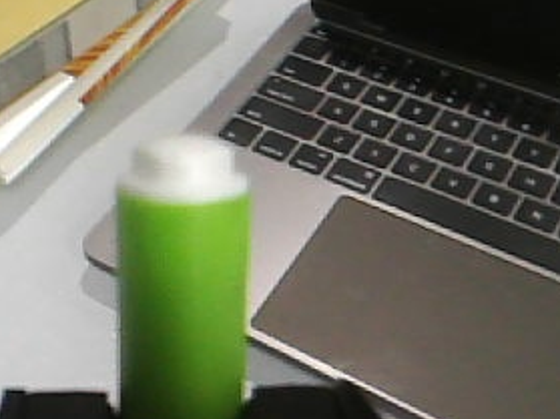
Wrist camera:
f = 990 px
camera to point (360, 335) distance pls
Tell me briefly.
=> Around 39.9 cm.
For this image, is point (185, 35) less than 30 cm away from the camera?
=> no
Quick one: depth of point (55, 415)? Tell me briefly.
=> It's roughly 10.2 cm from the lens.
If you measured straight from point (55, 415) to point (322, 89) with a ruler, what would you get? Tell me briefly.
=> The distance is about 40.8 cm.
how far away is point (59, 181) from point (91, 311)
Tell me briefly.
=> Best guess: 7.9 cm.
